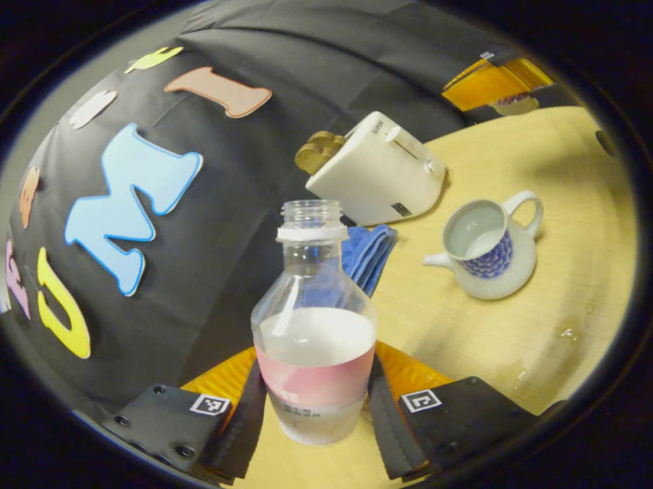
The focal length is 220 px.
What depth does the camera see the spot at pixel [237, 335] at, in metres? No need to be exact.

about 0.44 metres

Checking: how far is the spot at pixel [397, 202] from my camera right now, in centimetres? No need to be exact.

about 36 centimetres

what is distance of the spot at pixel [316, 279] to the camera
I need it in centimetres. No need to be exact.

about 9 centimetres

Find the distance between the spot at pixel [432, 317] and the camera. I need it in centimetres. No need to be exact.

about 22 centimetres

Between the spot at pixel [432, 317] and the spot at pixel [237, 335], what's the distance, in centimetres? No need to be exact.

about 43 centimetres

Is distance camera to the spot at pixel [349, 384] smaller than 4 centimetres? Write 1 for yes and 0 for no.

0

